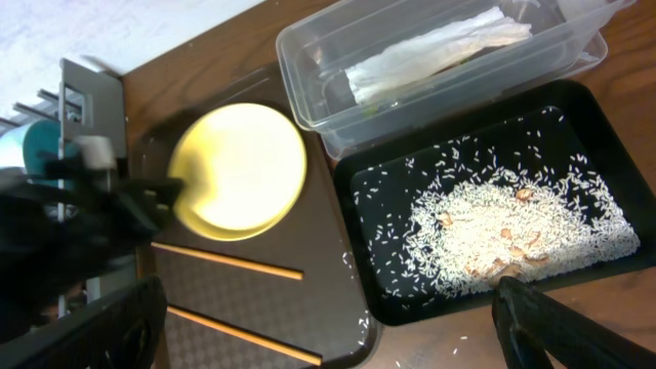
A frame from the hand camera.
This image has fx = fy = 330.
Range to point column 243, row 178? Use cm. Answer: 46.3
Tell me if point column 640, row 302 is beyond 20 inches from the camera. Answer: No.
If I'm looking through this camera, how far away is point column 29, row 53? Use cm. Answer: 51.4
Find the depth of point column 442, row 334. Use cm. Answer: 34.3
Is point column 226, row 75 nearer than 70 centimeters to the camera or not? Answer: Yes.
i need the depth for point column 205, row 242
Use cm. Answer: 45.9
